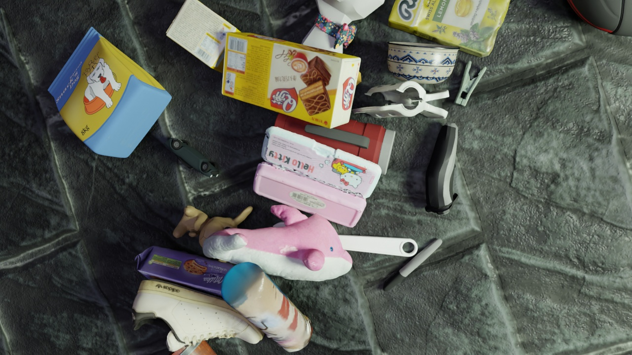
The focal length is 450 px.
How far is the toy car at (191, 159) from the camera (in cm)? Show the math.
Edges: (167, 138), (217, 176)
Real size ≈ 11.7 cm
Size in the image = sqrt((217 - 167)^2 + (176 - 138)^2) = 63 px
Depth = focal length * real size / size in the image = 450 * 11.7 / 63 = 83.6 cm
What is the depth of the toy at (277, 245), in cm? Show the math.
Edges: (216, 231), (350, 269)
Real size ≈ 23.4 cm
Size in the image = sqrt((350 - 216)^2 + (269 - 231)^2) = 139 px
Depth = focal length * real size / size in the image = 450 * 23.4 / 139 = 75.8 cm
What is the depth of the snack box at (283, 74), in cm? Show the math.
Edges: (223, 64), (355, 94)
Real size ≈ 22.2 cm
Size in the image = sqrt((355 - 223)^2 + (94 - 64)^2) = 135 px
Depth = focal length * real size / size in the image = 450 * 22.2 / 135 = 74.0 cm
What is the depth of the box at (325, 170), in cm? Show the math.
Edges: (261, 151), (372, 192)
Real size ≈ 20.2 cm
Size in the image = sqrt((372 - 261)^2 + (192 - 151)^2) = 118 px
Depth = focal length * real size / size in the image = 450 * 20.2 / 118 = 77.0 cm
